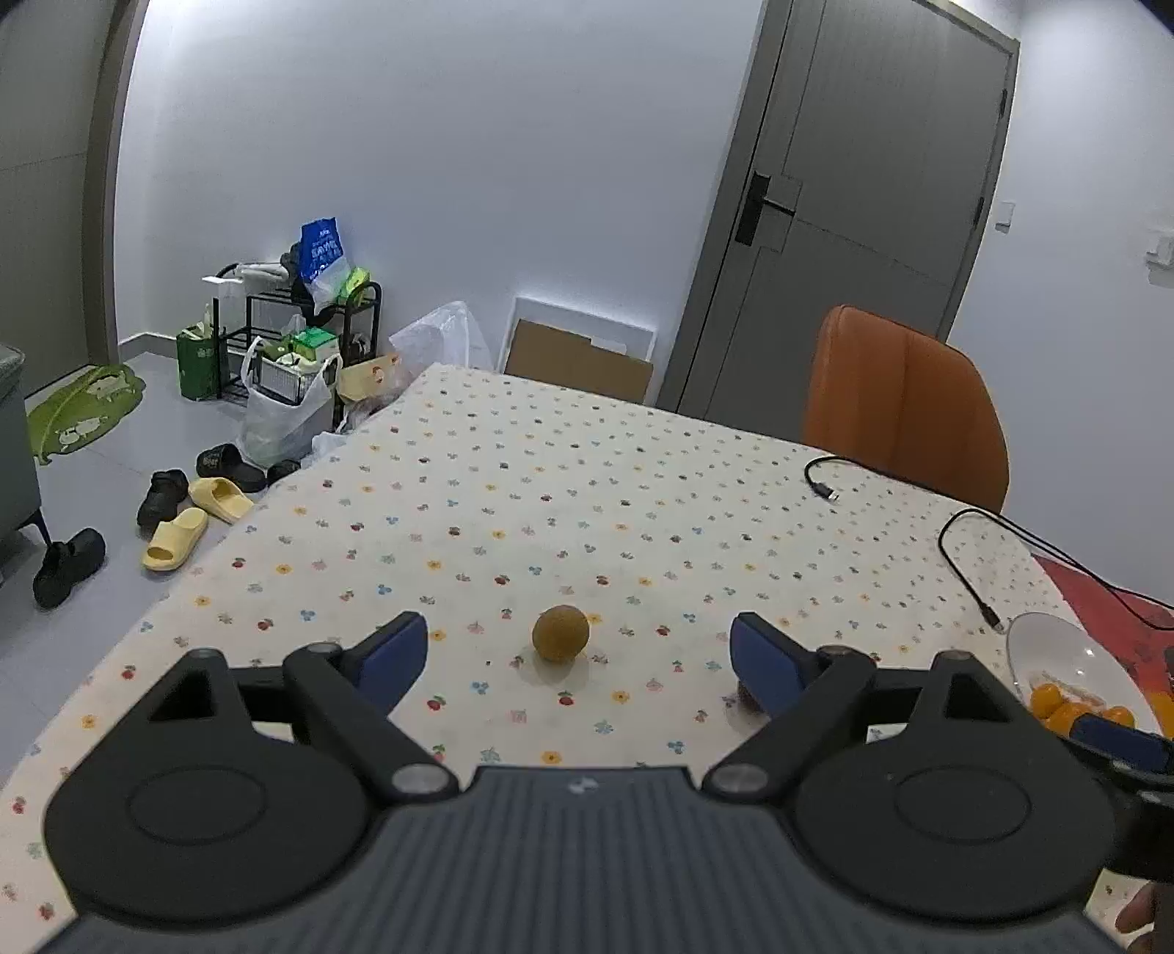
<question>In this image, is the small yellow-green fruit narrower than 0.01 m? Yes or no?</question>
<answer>no</answer>
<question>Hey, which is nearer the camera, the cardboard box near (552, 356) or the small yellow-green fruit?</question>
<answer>the small yellow-green fruit</answer>
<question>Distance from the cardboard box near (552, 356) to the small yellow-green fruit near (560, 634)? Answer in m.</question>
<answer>around 1.523 m</answer>
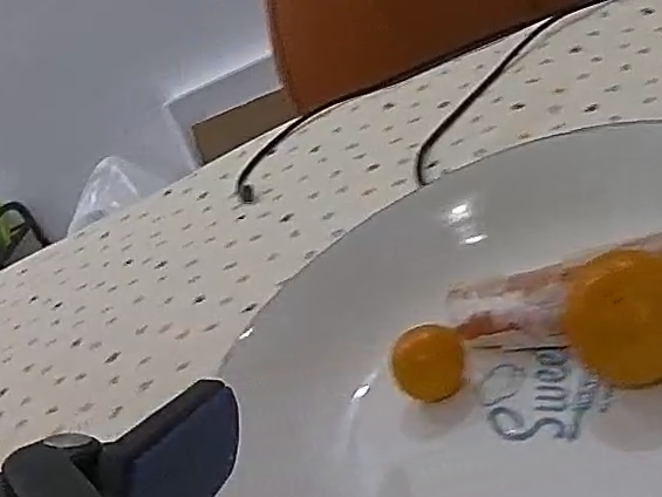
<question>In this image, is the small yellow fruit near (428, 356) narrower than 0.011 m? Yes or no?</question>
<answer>no</answer>
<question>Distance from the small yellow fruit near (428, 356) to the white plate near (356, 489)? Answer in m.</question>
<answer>around 0.049 m</answer>
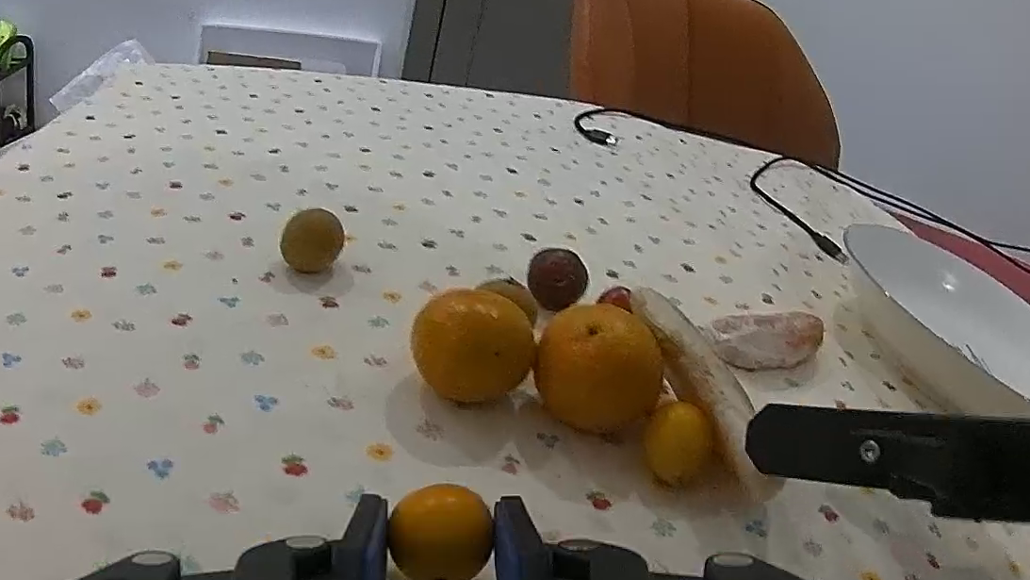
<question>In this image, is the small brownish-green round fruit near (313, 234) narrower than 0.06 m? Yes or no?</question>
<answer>yes</answer>
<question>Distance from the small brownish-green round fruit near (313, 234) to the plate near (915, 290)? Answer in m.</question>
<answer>around 0.379 m</answer>
